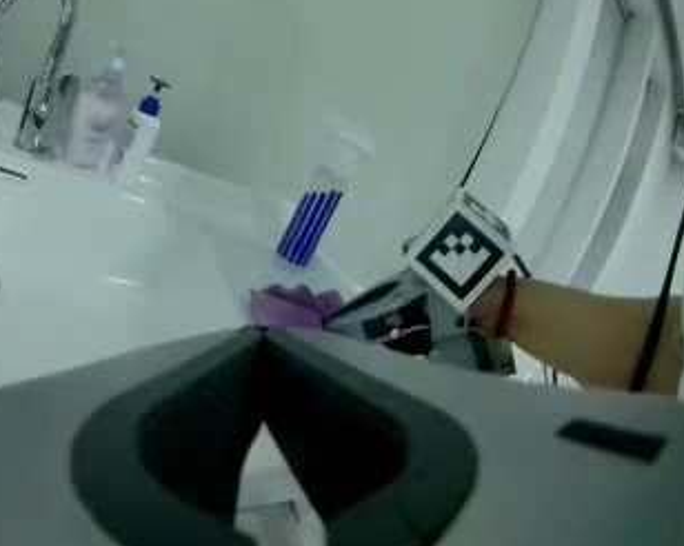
(1) From this vantage point, how far off is pixel column 398, row 34?
Solution: 78.9 centimeters.
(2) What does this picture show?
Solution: It shows a tilted view of a white sink area with a tap, pump bottles, a blue-striped clear container and a purple item, while a person's arm reaches in from the right with a hand-held device and dark gripper jaws fill the foreground.
(3) how far away is pixel column 476, row 358 from the point @ column 287, row 307
Solution: 18.2 centimeters.
(4) Going by depth from the camera, is pixel column 265, row 87 the nearer one relative to pixel column 463, row 180? Yes or no?
Solution: Yes.
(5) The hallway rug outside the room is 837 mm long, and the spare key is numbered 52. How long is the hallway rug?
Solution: 837 mm
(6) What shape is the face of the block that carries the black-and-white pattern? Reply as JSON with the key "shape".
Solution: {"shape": "square"}
